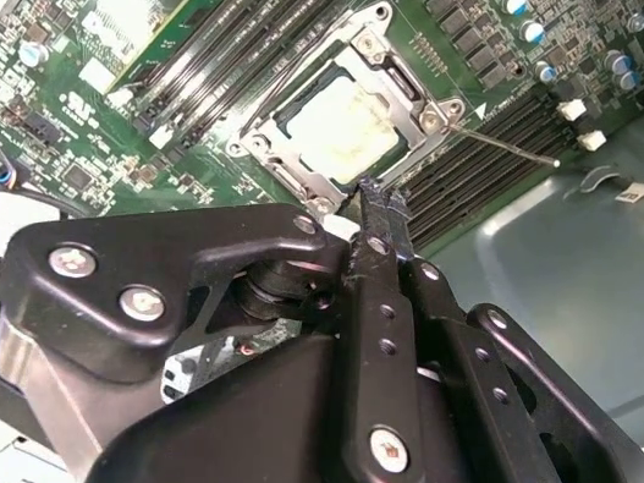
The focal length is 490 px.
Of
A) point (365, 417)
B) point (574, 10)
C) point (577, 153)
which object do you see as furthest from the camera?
point (577, 153)

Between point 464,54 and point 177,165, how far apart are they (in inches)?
5.89

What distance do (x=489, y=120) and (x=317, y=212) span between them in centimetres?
9.8

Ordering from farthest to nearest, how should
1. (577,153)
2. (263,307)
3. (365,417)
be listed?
1. (577,153)
2. (263,307)
3. (365,417)

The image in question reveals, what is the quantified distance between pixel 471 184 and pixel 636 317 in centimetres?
10.2

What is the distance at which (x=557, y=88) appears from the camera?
8.18 inches

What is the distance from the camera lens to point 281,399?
70mm

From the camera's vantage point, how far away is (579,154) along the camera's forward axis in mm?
239

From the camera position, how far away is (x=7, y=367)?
0.238 feet

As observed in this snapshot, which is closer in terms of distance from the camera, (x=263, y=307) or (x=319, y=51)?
(x=263, y=307)

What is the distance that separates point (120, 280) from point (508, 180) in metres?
0.218

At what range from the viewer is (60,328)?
6.6cm

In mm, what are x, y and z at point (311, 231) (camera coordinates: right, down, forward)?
(-2, -2, 111)

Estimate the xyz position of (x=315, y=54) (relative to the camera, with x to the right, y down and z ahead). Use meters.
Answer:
(-0.003, -0.084, 0.217)

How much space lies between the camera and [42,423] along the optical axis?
0.070 meters

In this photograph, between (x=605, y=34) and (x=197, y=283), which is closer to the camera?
(x=197, y=283)

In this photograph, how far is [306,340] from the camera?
0.085 metres

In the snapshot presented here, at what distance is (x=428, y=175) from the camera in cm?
24.7

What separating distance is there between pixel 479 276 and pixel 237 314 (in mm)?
165

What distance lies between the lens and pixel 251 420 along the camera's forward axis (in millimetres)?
65

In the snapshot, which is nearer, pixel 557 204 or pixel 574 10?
pixel 574 10

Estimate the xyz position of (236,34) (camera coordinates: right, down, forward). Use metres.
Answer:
(-0.037, -0.090, 0.212)

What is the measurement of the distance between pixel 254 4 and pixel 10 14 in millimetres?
107
